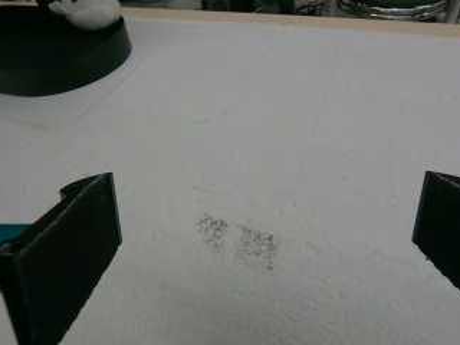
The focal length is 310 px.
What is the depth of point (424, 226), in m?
0.088
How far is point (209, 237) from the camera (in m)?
0.182
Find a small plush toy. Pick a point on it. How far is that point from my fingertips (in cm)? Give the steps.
Where the fingertips would meet: at (257, 190), depth ≈ 11.2 cm
Small plush toy: at (92, 15), depth ≈ 35.6 cm
Ahead = object depth - fingertip depth = 35.6 - 11.2 = 24.4 cm
Right of the fingertips ≈ -16.9 cm
Down from the fingertips ≈ -18.7 cm
Straight-line distance = sqrt(ahead^2 + right^2 + down^2) = sqrt(24.4^2 + (-16.9)^2 + (-18.7)^2) = 35.1 cm
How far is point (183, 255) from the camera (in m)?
0.175
